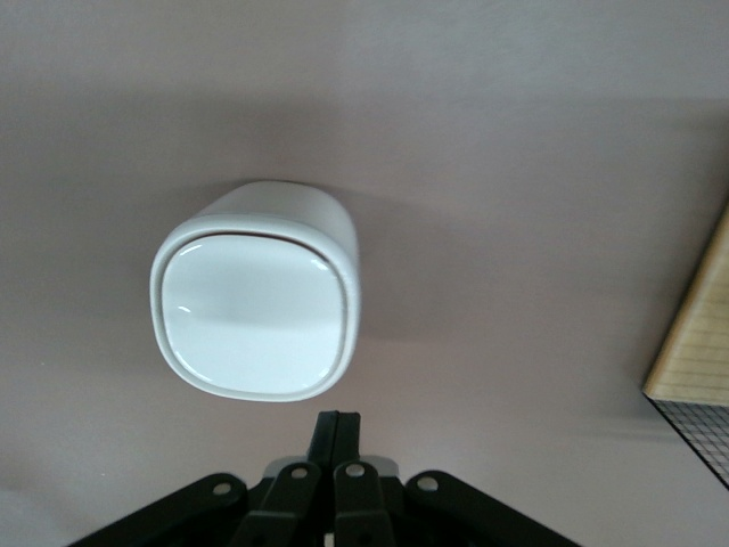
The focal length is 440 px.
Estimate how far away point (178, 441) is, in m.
0.51
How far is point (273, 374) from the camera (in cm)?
28.9
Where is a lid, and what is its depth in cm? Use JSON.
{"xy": [254, 304], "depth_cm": 26.6}
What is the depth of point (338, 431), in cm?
13.3
